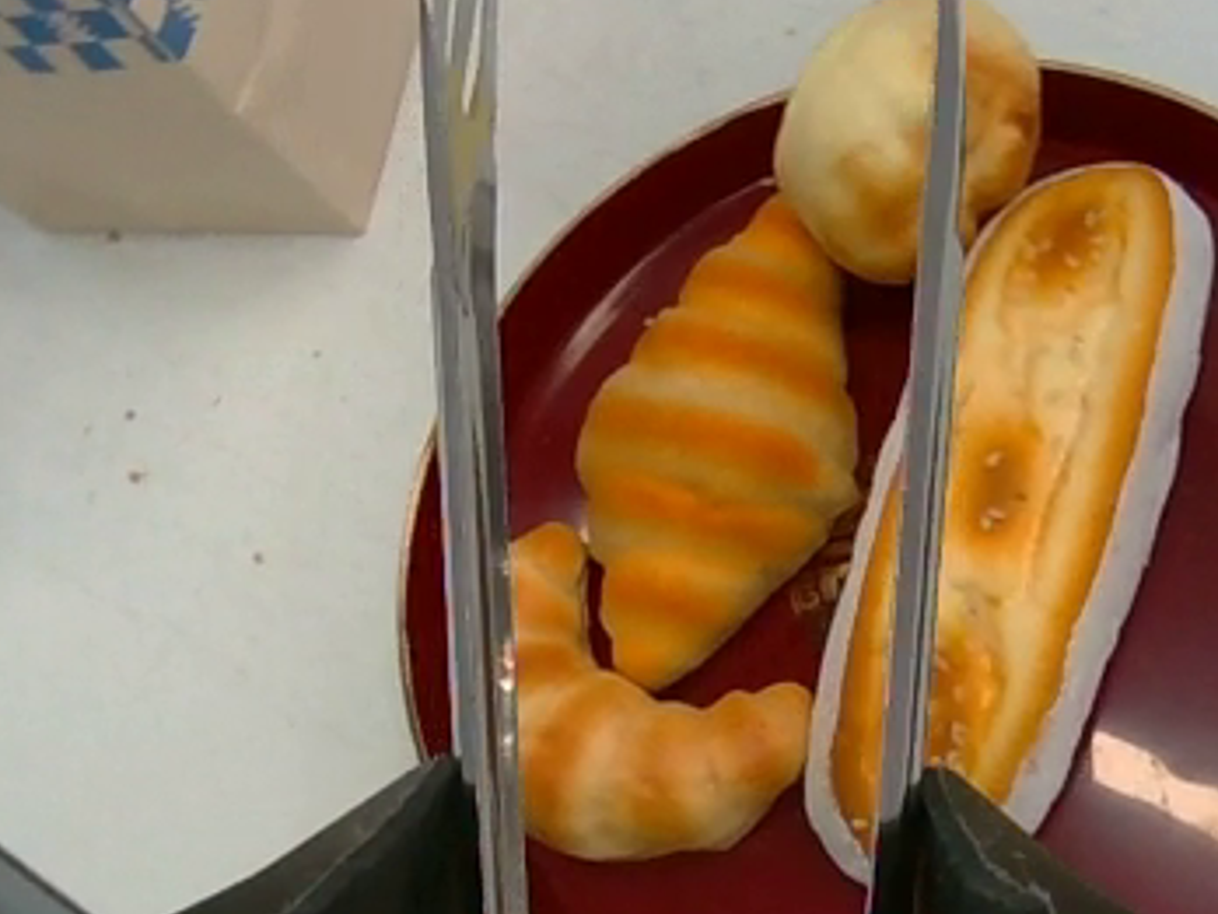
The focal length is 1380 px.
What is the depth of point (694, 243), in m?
0.443
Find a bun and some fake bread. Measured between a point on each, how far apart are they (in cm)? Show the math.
Bun: at (722, 435), depth: about 37.3 cm
Fake bread: at (1086, 278), depth: about 35.8 cm
Gap in the image plane: about 10.3 cm
Depth gap = 37.3 - 35.8 = 1.5 cm
Total distance = sqrt(gap in the image plane^2 + depth gap^2) = sqrt(10.3^2 + 1.5^2) = 10.4 cm
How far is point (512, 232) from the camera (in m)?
0.473
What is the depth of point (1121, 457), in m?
0.346
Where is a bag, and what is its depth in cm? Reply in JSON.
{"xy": [131, 1], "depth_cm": 37.4}
